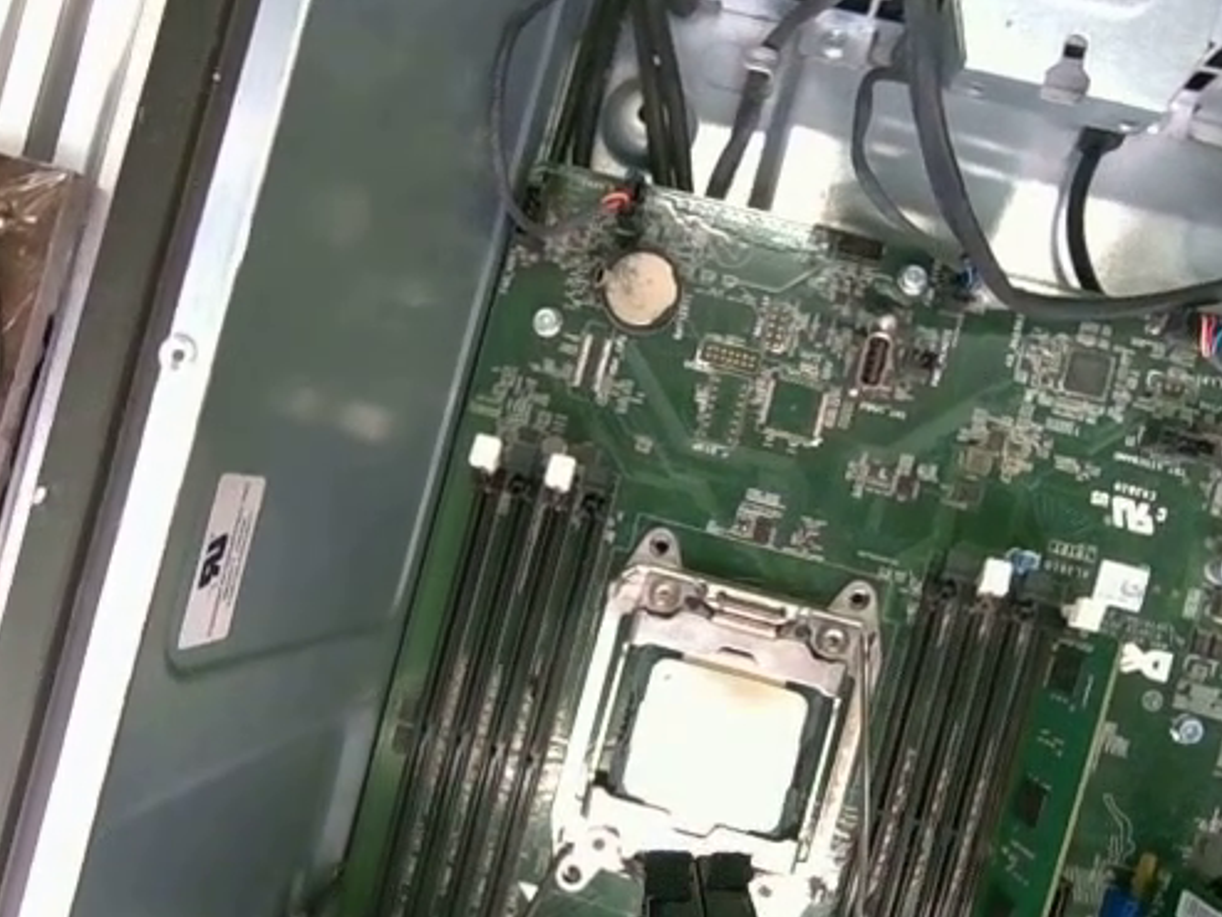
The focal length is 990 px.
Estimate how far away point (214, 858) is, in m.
0.200
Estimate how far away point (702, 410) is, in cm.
27.0
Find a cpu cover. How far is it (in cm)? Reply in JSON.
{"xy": [725, 625], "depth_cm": 26.4}
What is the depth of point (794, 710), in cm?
25.9
